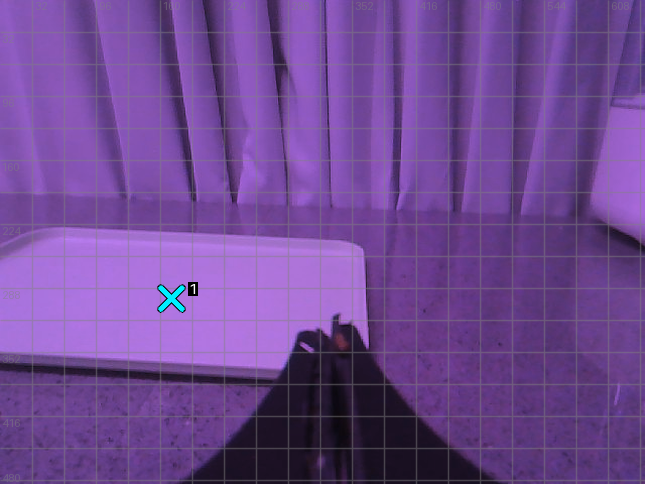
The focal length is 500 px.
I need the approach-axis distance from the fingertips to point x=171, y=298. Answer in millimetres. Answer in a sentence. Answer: Measured along the approach axis, the fingertips are short of point x=171, y=298 by 276 millimetres.
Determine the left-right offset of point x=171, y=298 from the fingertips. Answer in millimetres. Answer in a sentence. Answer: The left-right offset of point x=171, y=298 with respect to the end effector is 130 millimetres to the left.
